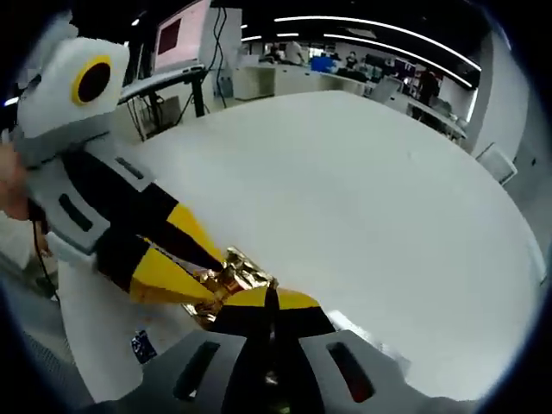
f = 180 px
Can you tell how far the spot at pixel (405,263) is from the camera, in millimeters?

Roughly 136 millimeters

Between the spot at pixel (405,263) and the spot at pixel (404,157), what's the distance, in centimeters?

Roughly 25.3 centimeters

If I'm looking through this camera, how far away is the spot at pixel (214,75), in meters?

Roughly 2.946 meters

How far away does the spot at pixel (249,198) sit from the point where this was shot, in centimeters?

Roughly 19.2 centimeters

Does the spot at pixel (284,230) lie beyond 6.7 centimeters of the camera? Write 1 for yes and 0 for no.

1

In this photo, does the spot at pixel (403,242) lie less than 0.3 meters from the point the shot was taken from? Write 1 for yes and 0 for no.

1

